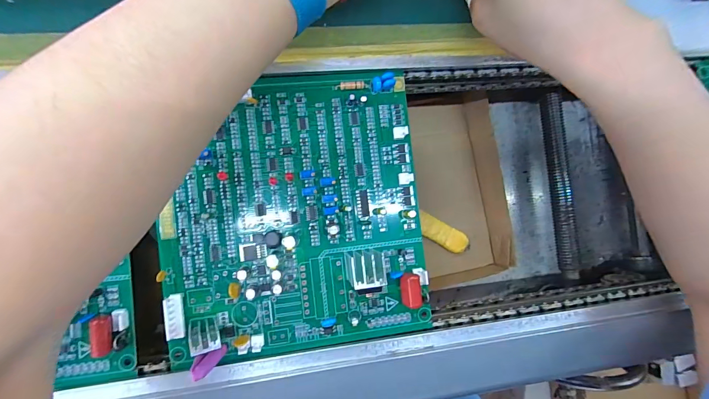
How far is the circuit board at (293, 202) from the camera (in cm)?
23.5
